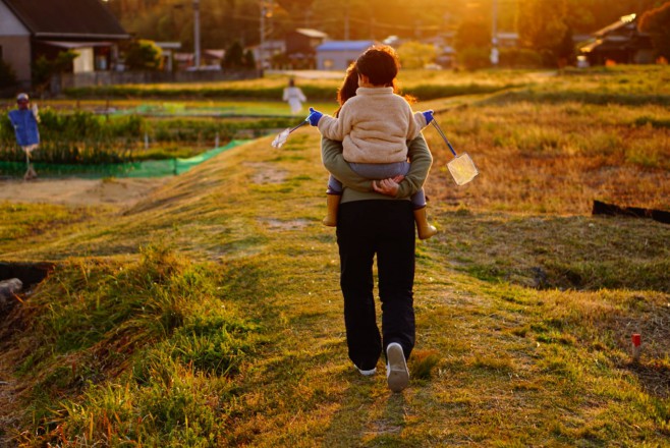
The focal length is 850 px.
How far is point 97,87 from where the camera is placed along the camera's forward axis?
45.5 m

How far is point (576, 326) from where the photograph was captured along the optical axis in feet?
18.7

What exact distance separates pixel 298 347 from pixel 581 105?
19.9 metres

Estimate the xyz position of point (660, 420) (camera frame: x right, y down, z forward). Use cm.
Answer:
(159, 96, 414)

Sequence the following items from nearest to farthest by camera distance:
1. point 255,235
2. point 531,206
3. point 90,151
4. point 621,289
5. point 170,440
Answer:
1. point 170,440
2. point 621,289
3. point 255,235
4. point 531,206
5. point 90,151

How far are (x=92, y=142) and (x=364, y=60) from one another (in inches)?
655

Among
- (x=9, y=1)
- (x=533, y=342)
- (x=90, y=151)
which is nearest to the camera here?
(x=533, y=342)

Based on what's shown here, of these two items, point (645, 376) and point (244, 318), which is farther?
point (244, 318)

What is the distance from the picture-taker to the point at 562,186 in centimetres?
1225

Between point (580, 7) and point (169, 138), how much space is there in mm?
31611

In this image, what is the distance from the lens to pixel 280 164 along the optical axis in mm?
14672

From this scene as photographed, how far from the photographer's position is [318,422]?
4.26 meters

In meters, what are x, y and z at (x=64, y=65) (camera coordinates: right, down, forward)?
(-14.54, -8.51, 45.47)

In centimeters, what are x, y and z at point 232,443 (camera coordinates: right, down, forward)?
(-52, 112, 432)

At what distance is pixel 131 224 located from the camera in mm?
11133

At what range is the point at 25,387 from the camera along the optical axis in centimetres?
611

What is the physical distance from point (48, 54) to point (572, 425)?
155ft

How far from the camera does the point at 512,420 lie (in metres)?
4.14

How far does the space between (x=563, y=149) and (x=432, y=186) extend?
14.2 ft

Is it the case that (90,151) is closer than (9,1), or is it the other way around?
(90,151)

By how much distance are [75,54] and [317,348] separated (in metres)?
44.3

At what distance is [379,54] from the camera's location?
174 inches

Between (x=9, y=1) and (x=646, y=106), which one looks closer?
(x=646, y=106)
